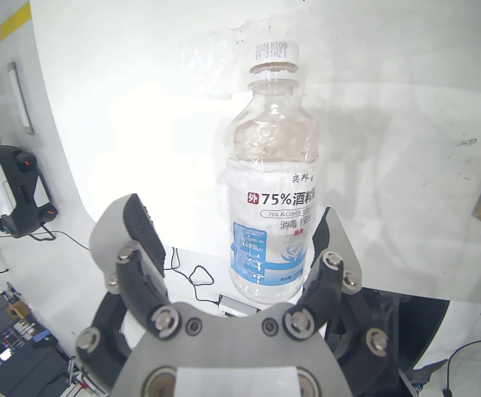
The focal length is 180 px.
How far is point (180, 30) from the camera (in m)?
0.139
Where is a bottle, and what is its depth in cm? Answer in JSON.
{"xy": [273, 148], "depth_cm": 9.6}
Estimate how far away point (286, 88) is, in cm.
9.7
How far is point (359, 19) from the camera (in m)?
0.104
